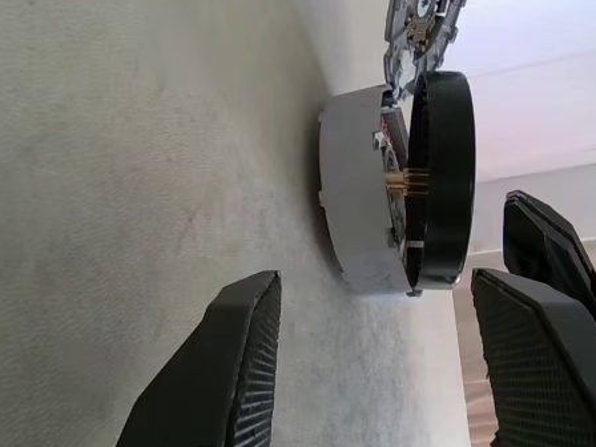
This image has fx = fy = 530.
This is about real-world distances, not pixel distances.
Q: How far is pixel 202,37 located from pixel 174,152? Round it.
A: About 4 centimetres.
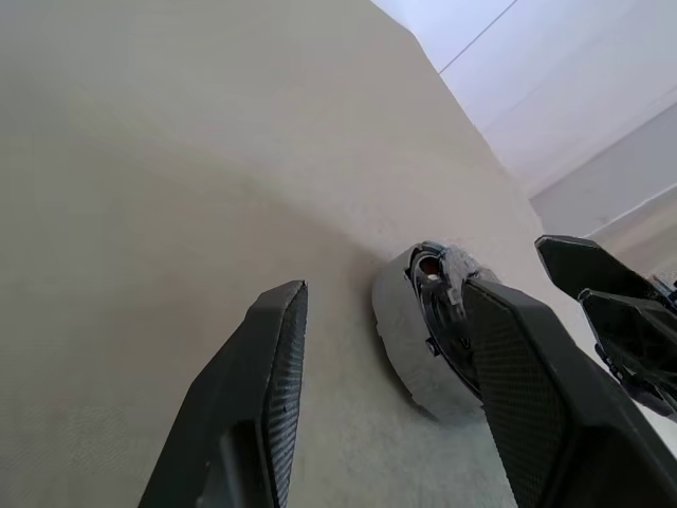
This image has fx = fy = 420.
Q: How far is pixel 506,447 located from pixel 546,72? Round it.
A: About 114 centimetres.
